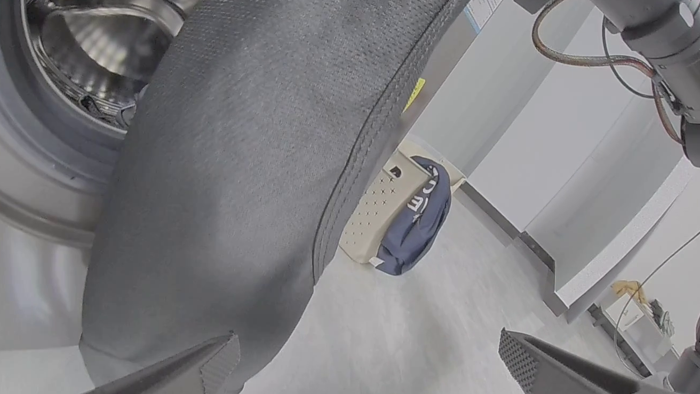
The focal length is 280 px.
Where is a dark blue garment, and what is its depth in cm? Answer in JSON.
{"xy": [412, 234], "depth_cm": 67.8}
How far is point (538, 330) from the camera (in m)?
1.161
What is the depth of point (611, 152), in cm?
181.2
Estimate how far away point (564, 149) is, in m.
1.991
